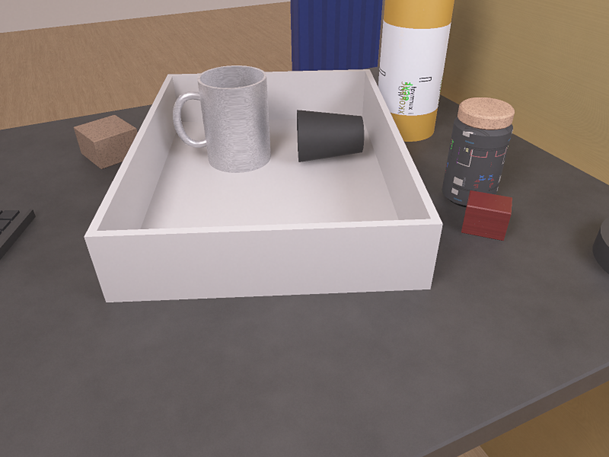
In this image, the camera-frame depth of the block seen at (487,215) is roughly 20.2 in.
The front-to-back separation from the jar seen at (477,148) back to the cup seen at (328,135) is 3.7 in.
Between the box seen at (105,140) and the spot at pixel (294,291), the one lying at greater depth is the box seen at (105,140).
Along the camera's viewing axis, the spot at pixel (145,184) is 22.5 in out.
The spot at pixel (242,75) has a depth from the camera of 25.5 in.
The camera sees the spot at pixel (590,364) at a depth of 15.5 in.
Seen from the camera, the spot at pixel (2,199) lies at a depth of 23.6 in.
